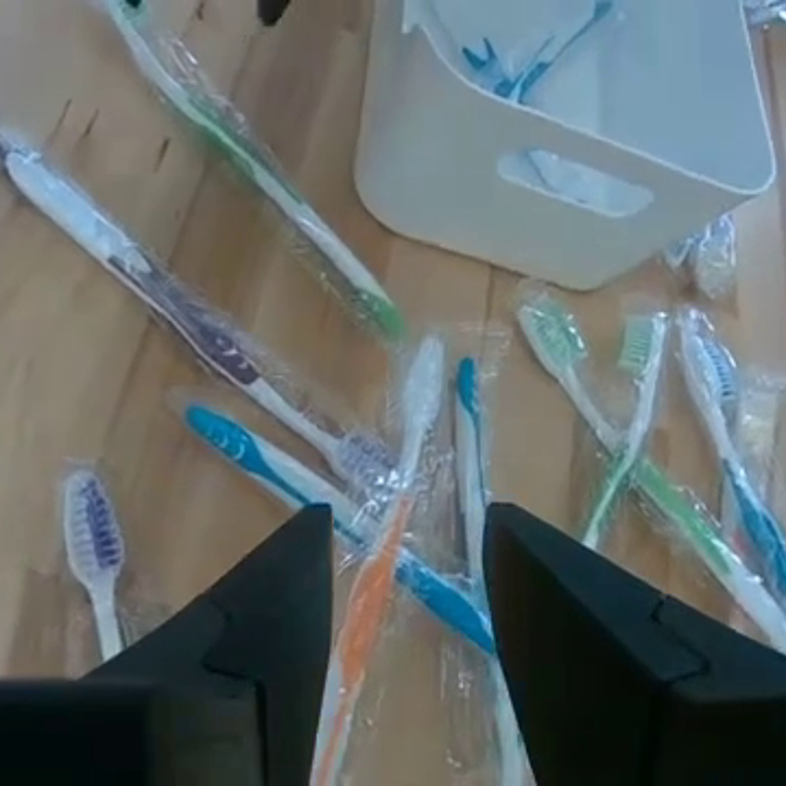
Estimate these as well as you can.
Prompt: What left/right and up/down correction puts the orange wrapped toothbrush at column 380, row 555 dead ahead of the jaws (cm)? Leave out the unit. Use signs: + is right and up.
Response: [-0.2, -7.0]

Prompt: I need the approach-axis distance from the fingertips to the orange wrapped toothbrush at column 380, row 555. (Unit: cm) Leave out the unit.
Response: 10.1

